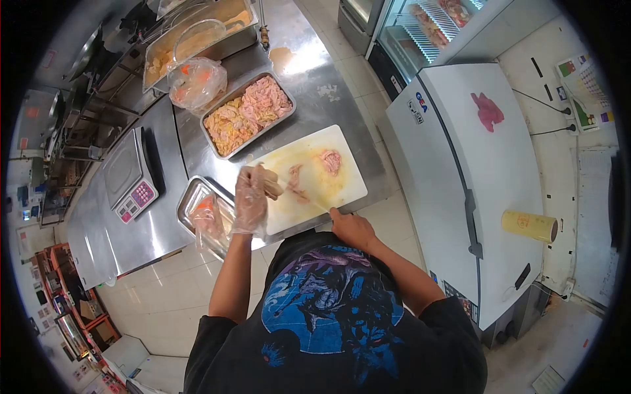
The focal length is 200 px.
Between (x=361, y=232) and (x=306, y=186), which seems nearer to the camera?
(x=361, y=232)

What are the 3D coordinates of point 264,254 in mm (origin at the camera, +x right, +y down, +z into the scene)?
(-404, 414, 1525)

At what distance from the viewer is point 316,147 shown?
61.9 centimetres

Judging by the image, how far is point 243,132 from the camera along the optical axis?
59.6 centimetres

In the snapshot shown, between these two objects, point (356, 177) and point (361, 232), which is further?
point (356, 177)

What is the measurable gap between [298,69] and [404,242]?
1.73 meters

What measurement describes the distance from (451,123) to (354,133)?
42.3 cm

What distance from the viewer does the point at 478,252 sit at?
696mm

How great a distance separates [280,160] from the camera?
625mm

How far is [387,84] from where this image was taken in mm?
1267

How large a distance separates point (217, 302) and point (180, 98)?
0.65m

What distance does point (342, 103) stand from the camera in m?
0.62

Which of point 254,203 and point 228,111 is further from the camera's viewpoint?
point 228,111

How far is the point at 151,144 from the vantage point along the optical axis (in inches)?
25.78

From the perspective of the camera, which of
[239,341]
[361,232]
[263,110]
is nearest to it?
[239,341]

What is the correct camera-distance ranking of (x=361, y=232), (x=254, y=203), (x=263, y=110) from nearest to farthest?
(x=254, y=203)
(x=361, y=232)
(x=263, y=110)

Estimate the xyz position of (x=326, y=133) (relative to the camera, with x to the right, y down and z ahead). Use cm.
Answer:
(3.6, -21.9, 61.8)

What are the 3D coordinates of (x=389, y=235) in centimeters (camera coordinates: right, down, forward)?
(59.2, 26.1, 152.3)

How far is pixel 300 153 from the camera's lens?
0.62 meters

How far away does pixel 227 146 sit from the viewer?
0.60 m

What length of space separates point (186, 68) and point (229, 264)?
0.67m

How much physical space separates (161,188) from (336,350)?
33.73 inches

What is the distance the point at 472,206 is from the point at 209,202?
1025mm
